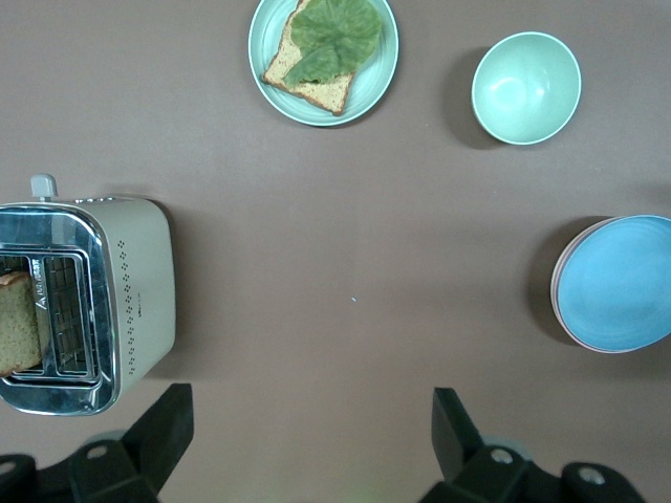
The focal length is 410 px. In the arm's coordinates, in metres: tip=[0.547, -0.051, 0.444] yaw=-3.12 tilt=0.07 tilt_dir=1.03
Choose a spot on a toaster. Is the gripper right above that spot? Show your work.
Toaster: at (96, 254)
Where the gripper would land: (343, 254)
Gap right in the picture ≈ -0.261 m
Gap up in the picture ≈ 0.028 m
Picture right, in the arm's axes = (cos(yaw), sin(yaw)) = (cos(-3.12), sin(-3.12)) = (-1.000, -0.022)
Picture up, in the arm's axes = (-sin(yaw), cos(yaw)) = (0.022, -1.000)
Move = gap right × picture right + gap up × picture up = -0.261 × (-1.000, -0.022) + 0.028 × (0.022, -1.000) = (0.262, -0.022) m
New position = tip + move = (0.547, -0.051) + (0.262, -0.022) = (0.809, -0.073) m
Distance to move = √(0.262² + (-0.022)²) = 0.263 m
Lined up (within 0.02 m)? 0.263 ≥ 0.02, so no
